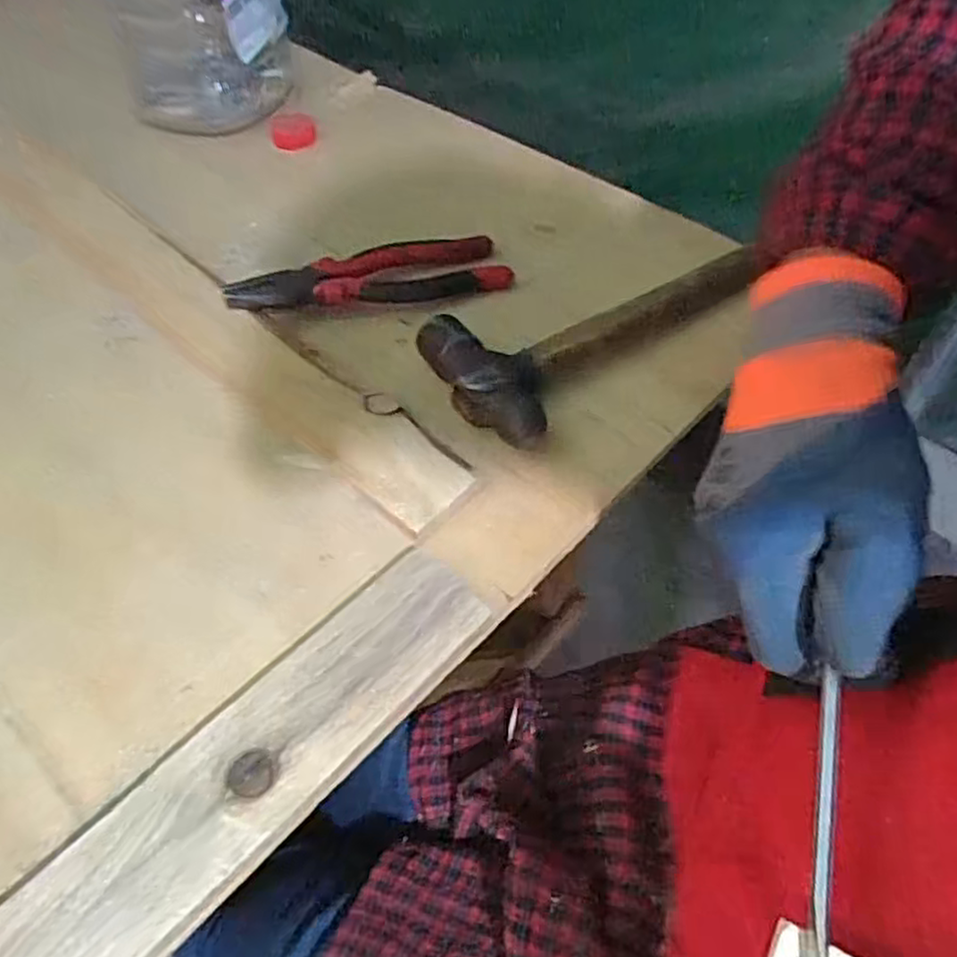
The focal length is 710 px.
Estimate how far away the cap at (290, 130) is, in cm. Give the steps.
Edges: (270, 132), (317, 132)
Actual span parallel to the image plane ~ 4.0 cm
Span in pixels = 317 - 270 = 47 px
Depth = focal length * actual span / span in pixels = 710 * 4.0 / 47 = 60.4 cm
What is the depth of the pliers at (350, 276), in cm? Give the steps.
Edges: (222, 291), (509, 267)
Actual span parallel to the image plane ~ 19.7 cm
Span in pixels = sqrt((509 - 222)**2 + (291 - 267)**2) = 288 px
Depth = focal length * actual span / span in pixels = 710 * 19.7 / 288 = 48.6 cm
